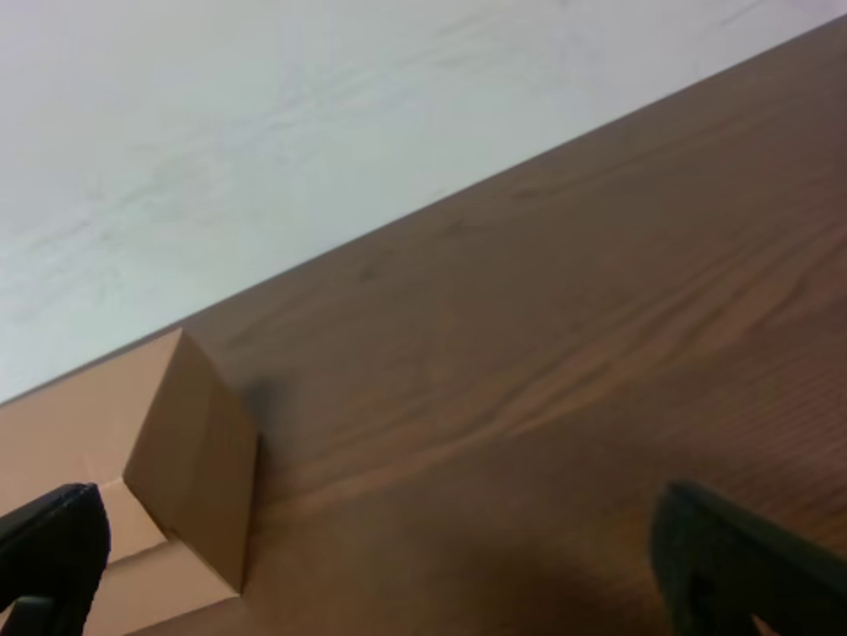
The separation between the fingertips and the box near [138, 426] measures 23 cm.
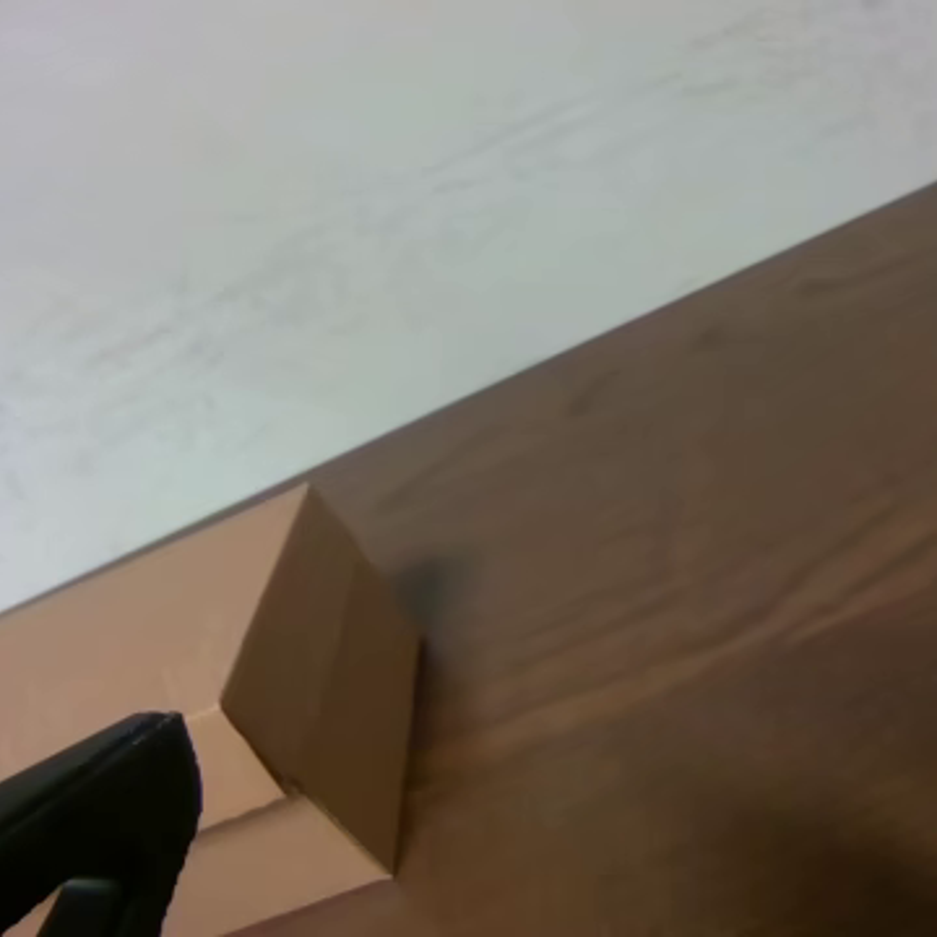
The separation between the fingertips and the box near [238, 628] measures 23 cm.
